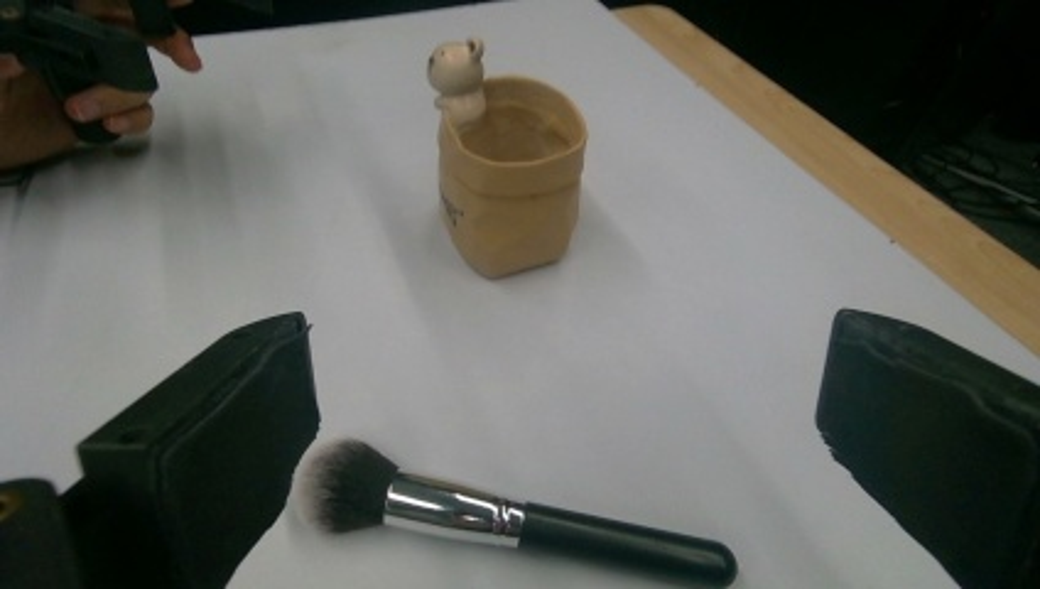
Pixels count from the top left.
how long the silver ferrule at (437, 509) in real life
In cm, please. 4.9
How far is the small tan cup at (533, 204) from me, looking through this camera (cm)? 25.4
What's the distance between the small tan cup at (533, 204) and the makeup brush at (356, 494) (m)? 0.146
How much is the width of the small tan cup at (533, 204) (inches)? 2.7
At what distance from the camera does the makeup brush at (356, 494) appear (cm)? 19.2
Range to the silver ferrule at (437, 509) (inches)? 7.6
